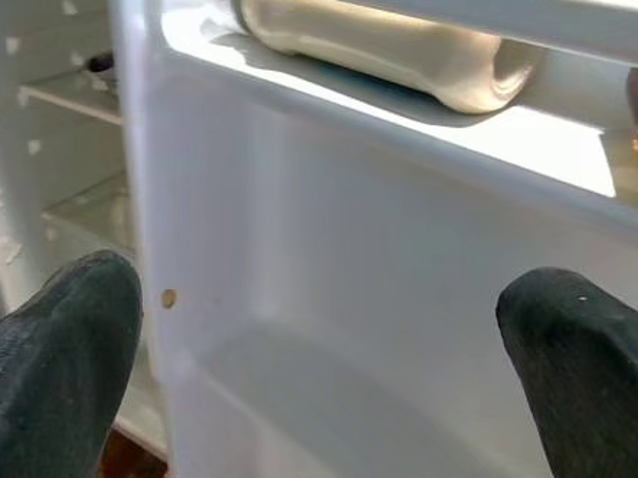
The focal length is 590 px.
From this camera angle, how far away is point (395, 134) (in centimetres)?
21.4

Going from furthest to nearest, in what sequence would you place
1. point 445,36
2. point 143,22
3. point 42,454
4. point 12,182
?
point 12,182
point 143,22
point 445,36
point 42,454

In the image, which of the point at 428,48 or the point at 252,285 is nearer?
the point at 428,48

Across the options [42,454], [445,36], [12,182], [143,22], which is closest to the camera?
[42,454]

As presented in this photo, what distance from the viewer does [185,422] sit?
433 millimetres

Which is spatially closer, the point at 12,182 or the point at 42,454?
the point at 42,454

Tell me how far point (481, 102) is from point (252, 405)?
0.24m

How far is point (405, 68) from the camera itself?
0.708ft

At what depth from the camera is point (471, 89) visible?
0.664 feet

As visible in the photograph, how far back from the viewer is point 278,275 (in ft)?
1.31

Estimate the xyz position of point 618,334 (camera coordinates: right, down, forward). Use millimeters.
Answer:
(37, 12, 74)

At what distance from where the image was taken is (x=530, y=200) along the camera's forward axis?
7.85 inches

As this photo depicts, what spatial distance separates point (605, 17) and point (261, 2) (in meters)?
0.14

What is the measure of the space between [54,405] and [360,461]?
29.5 cm

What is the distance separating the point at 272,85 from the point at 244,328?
0.690 ft

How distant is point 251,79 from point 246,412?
0.21 m

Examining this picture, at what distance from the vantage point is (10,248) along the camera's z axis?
775 millimetres

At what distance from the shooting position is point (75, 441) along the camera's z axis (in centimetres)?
7.2

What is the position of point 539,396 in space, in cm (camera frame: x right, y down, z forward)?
(3.4, 2.5, 9.2)

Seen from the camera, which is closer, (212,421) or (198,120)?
(198,120)

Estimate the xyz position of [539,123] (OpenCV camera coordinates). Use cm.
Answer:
(7.5, -4.0, 20.6)

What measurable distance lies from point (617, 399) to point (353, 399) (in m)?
0.30

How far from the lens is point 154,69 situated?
11.20 inches
